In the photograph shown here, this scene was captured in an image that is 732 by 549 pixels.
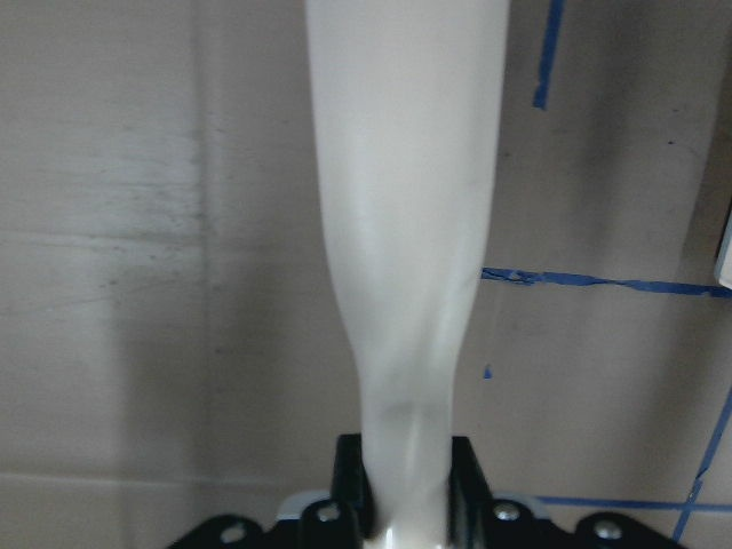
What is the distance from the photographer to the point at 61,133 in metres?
0.372

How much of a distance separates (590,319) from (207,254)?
0.312 metres

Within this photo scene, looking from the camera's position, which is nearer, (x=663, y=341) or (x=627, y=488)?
(x=663, y=341)

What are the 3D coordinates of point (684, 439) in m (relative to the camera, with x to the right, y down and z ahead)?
(0.289, 0.149, 0.484)

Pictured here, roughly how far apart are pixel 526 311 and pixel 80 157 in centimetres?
35.7

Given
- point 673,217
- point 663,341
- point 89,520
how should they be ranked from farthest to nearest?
point 89,520 > point 663,341 > point 673,217

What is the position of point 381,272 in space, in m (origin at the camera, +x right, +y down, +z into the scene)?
(0.003, -0.001, 0.148)

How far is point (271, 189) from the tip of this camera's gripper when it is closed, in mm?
272

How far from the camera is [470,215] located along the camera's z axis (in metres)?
0.150

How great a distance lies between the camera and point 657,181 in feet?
1.308

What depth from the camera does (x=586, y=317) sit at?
43.6 centimetres

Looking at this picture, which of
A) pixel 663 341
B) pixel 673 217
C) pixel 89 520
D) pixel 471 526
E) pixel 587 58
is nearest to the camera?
pixel 471 526

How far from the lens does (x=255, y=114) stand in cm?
37.0

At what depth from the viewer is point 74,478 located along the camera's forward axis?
1.559 feet

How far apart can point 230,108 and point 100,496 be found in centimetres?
37.0

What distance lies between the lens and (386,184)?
0.146m

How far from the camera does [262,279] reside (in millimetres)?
414

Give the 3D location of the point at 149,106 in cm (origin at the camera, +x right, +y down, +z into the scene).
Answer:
(-15.2, -11.8, 36.7)

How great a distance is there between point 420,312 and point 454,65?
6.8 cm

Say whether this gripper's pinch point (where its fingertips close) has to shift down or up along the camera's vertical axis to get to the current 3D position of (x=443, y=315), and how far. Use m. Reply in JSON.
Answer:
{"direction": "up", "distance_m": 0.047}

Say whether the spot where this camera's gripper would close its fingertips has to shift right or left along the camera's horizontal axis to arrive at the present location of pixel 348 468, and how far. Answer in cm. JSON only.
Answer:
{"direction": "left", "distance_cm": 1.8}

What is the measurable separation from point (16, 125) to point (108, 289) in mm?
132

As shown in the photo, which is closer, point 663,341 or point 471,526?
point 471,526

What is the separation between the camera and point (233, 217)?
0.397 meters

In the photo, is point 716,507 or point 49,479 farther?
point 716,507

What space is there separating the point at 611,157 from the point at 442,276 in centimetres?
30.4

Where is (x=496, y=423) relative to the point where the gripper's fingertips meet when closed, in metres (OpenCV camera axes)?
(0.100, 0.072, 0.307)
